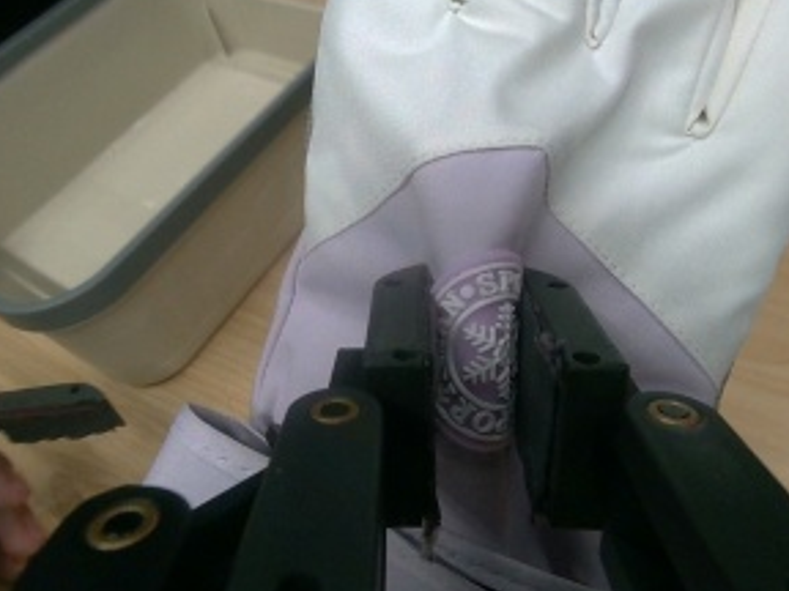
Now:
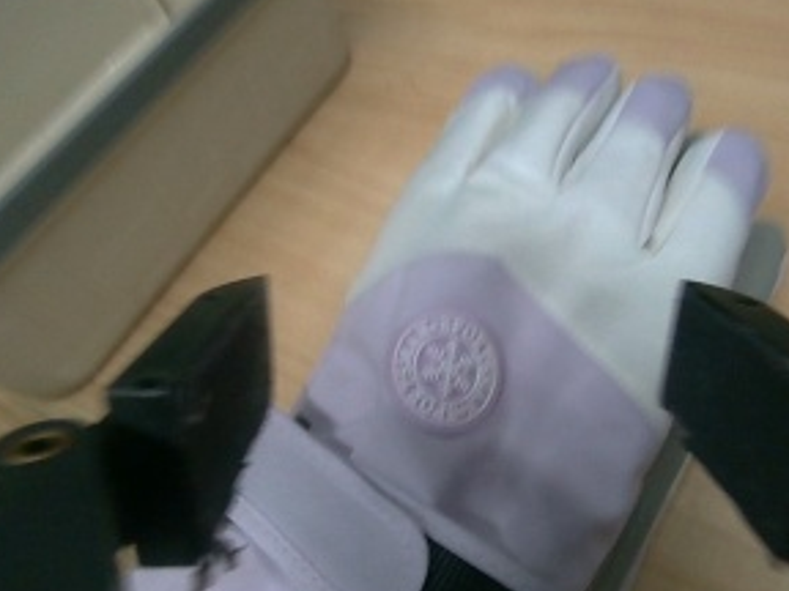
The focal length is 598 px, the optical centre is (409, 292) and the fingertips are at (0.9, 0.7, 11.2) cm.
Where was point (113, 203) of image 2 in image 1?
[226, 225]
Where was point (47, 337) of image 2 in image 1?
[162, 332]
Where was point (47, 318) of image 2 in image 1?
[166, 316]
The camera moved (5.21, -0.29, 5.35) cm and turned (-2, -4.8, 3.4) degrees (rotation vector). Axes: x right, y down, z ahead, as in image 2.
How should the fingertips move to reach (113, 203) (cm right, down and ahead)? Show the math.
In image 1: (226, 225)
Lens distortion: small
Without the rotation = (226, 225) rotated by (2, 4.8, -3.4) degrees = (275, 215)
Parallax in x = 275 − 113 = 162 px
Pixels from centre = 275 − 409 = -134 px
Depth = (focal length × move right − pixels from centre × move ahead) / parallax = (598 × 5.21 − (-134) × 5.35) / 162 = (3115.58 − (-716.9)) / 162 = 3832.48 / 162 = 23.7 cm
Right of the camera = (x − centre x) × depth / focal length = (113 − 409) × 23.7 / 598 = -11.7 cm
Down from the camera = (y − centre y) × depth / focal length = (203 − 292) × 23.7 / 598 = -3.5 cm
Offset = (right, down, depth) − fingertips = (-11.7, -3.5, 23.7) − (0.9, 0.7, 11.2) = (-12.6, -4.2, 12.5) cm
Between the fingers? no
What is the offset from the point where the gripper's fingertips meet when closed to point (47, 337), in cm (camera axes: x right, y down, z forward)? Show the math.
In image 1: (162, 332)
Lens distortion: small
Without the rotation = (162, 332) rotated by (2, 4.8, -3.4) degrees = (221, 323)
Parallax in x = 221 − 47 = 174 px
Pixels from centre = 221 − 409 = -188 px
Depth = (focal length × move right − pixels from centre × move ahead) / parallax = (598 × 5.21 − (-188) × 5.35) / 174 = (3115.58 − (-1005.8)) / 174 = 4121.38 / 174 = 23.7 cm
Right of the camera ≈ -14.5 cm
Down from the camera ≈ 1.8 cm
Offset = (right, down, depth) − fingertips = (-14.5, 1.8, 23.7) − (0.9, 0.7, 11.2) = (-15.4, 1.1, 12.5) cm
Between the fingers? no
